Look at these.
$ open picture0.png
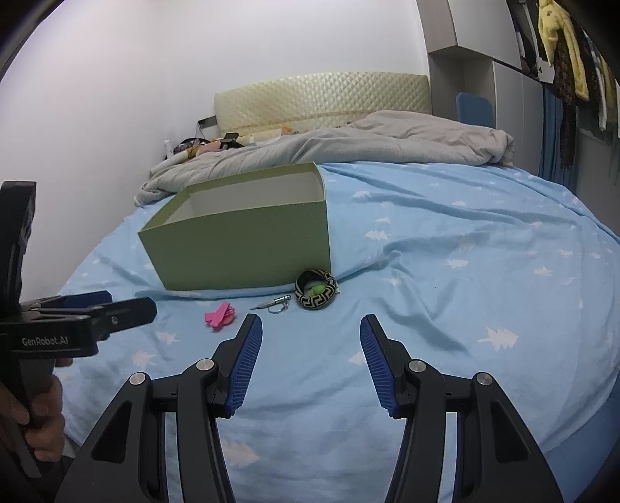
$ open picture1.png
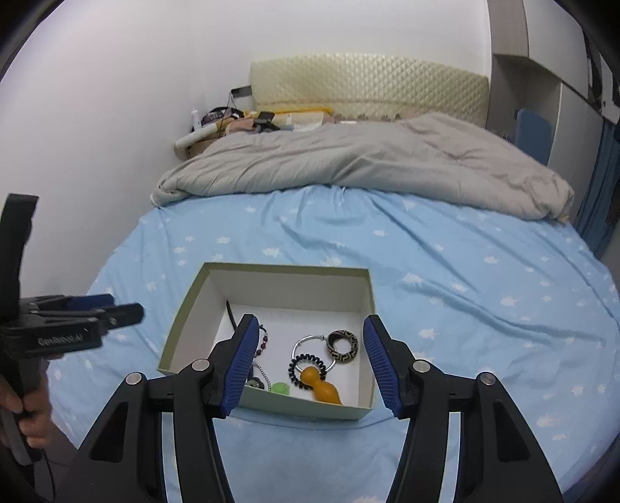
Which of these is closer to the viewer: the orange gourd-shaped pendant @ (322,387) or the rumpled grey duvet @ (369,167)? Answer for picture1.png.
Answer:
the orange gourd-shaped pendant
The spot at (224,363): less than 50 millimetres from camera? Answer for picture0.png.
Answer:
no
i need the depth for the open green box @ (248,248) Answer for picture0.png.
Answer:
around 269 millimetres
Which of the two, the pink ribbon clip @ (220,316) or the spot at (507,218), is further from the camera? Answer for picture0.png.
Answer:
the spot at (507,218)
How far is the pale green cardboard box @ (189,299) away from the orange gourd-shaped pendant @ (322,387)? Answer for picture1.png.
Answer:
around 213 millimetres
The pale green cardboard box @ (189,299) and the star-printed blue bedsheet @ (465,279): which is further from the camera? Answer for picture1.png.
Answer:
the star-printed blue bedsheet
